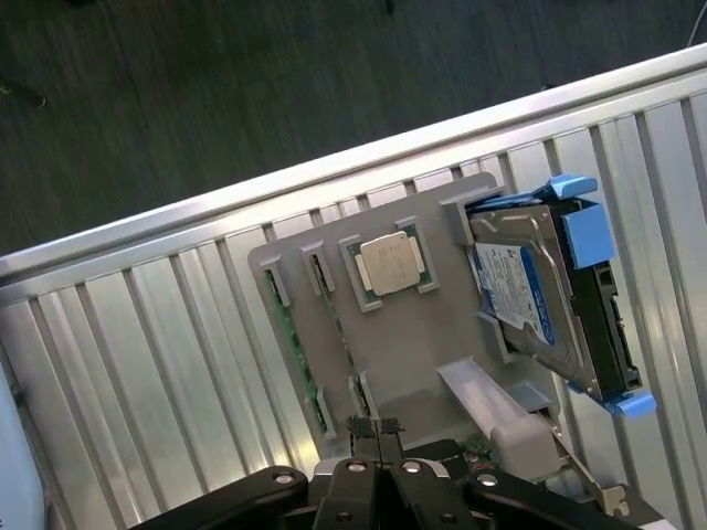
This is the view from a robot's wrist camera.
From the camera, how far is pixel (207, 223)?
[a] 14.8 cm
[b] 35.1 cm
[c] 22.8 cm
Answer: b
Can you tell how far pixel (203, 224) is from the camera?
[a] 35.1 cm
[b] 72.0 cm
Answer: a
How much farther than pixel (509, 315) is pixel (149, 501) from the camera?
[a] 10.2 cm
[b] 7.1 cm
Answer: b
